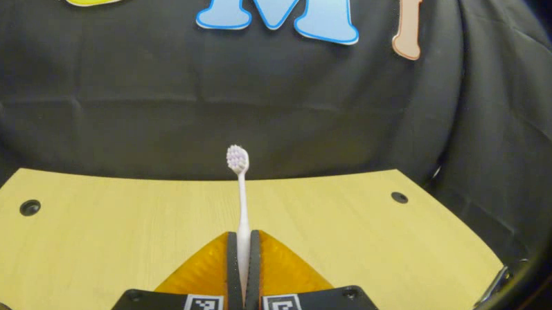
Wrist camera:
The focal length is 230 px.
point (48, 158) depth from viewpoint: 16.2 in
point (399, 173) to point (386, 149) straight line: 6.4 in
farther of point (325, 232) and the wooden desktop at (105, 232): Point (325, 232)
